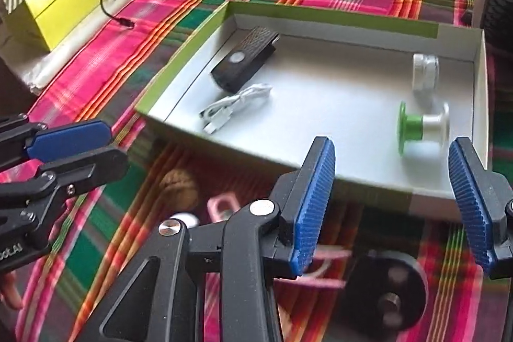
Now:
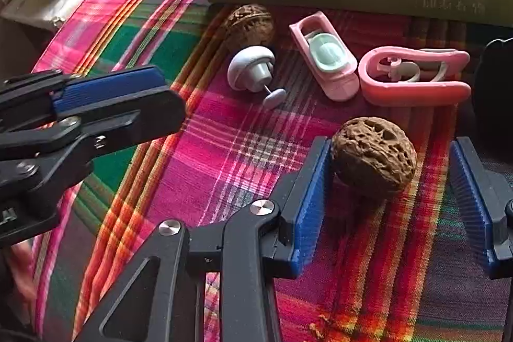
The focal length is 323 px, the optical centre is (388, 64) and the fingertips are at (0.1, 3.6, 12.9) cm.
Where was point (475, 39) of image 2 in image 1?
[370, 224]
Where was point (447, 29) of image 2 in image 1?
[344, 215]
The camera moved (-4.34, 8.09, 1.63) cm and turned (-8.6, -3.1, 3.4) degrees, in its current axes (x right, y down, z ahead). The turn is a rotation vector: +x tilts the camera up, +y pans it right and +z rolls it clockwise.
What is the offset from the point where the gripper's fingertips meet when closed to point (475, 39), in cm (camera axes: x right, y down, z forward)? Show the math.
In image 1: (370, 224)
Lens distortion: too large to triangulate
Estimated depth ~ 16.6 cm
Right of the camera = (x - centre x) * depth / focal length = (475 - 388) * 16.6 / 323 = 4.5 cm
Down from the camera = (y - centre y) * depth / focal length = (39 - 64) * 16.6 / 323 = -1.3 cm
From the fingertips = (right, down, depth) - fingertips = (4.5, -1.3, 16.6) - (0.1, 3.6, 12.9) = (4.4, -4.9, 3.7) cm
Between the fingers? no
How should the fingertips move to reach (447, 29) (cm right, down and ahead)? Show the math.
In image 1: (344, 215)
Lens distortion: too large to triangulate
Estimated depth ~ 17.2 cm
Right of the camera = (x - centre x) * depth / focal length = (447 - 388) * 17.2 / 323 = 3.1 cm
Down from the camera = (y - centre y) * depth / focal length = (29 - 64) * 17.2 / 323 = -1.9 cm
From the fingertips = (right, down, depth) - fingertips = (3.1, -1.9, 17.2) - (0.1, 3.6, 12.9) = (3.0, -5.5, 4.3) cm
Between the fingers? no
